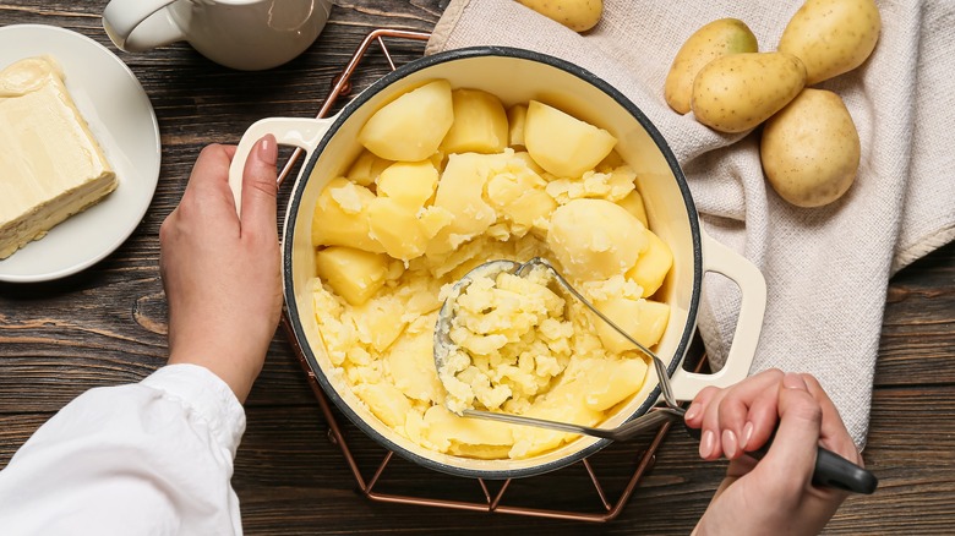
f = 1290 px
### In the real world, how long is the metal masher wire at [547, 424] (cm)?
14.6 cm

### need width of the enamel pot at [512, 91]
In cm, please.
25.0 cm

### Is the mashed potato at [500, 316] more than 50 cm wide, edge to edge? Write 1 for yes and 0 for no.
0

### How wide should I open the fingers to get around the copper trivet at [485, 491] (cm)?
25.6 cm

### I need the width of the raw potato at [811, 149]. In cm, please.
6.2 cm

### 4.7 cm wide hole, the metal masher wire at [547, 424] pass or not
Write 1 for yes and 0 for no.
0

